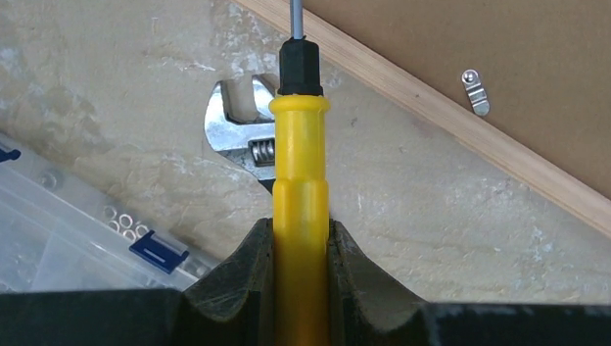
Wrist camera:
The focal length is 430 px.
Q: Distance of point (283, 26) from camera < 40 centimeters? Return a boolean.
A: True
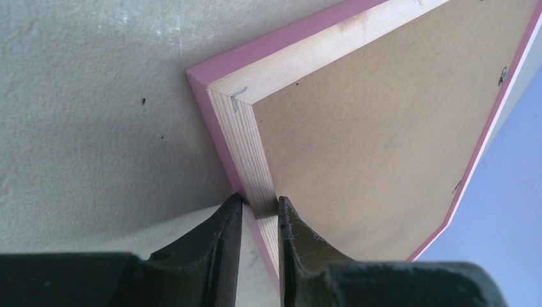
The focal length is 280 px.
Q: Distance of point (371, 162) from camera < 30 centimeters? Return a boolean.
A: True
